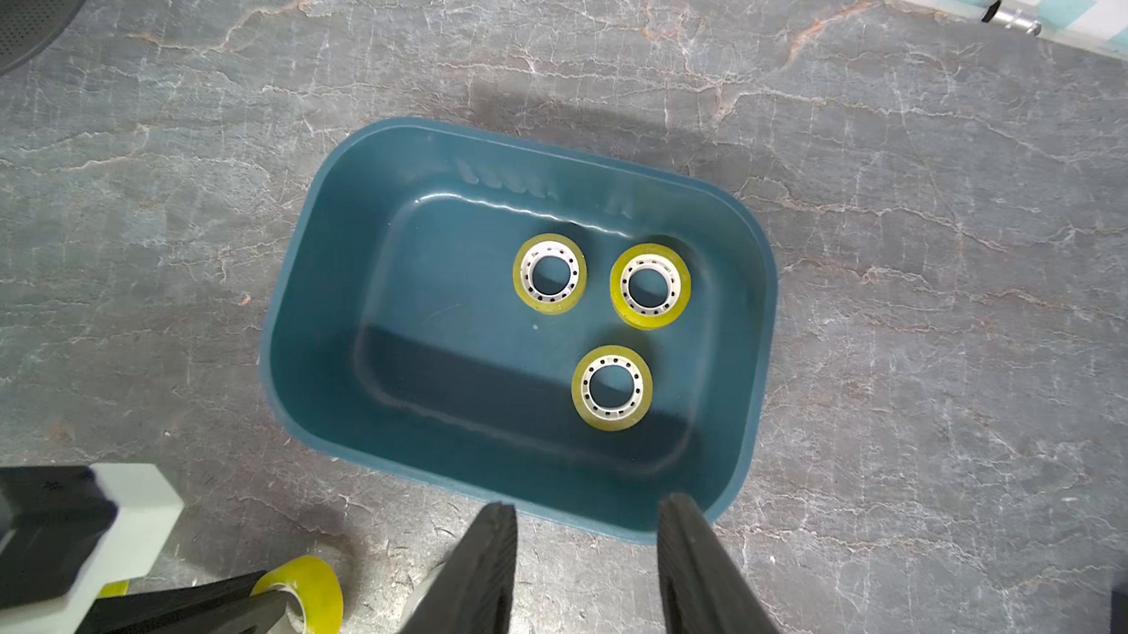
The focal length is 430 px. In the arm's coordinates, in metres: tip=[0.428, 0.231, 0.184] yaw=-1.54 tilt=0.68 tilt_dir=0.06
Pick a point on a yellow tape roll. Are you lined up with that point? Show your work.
Yellow tape roll: at (611, 419)
Going straight down, the gripper lands at: (596, 447)
Gap right in the picture ≈ 0.008 m
Gap up in the picture ≈ 0.016 m
Picture right, in the arm's axes = (cos(yaw), sin(yaw)) = (cos(-1.54), sin(-1.54)) = (0.031, -1.000)
Picture up, in the arm's axes = (-sin(yaw), cos(yaw)) = (1.000, 0.031)
Move = gap right · picture right + gap up · picture up = 0.008 · (0.031, -1.000) + 0.016 · (1.000, 0.031) = (0.016, -0.008) m
Goal = tip + move = (0.428, 0.231) + (0.016, -0.008) = (0.444, 0.223) m
Distance to move = √(0.016² + (-0.008)²) = 0.018 m
Lined up (within 0.02 m)? 0.018 < 0.02, so yes
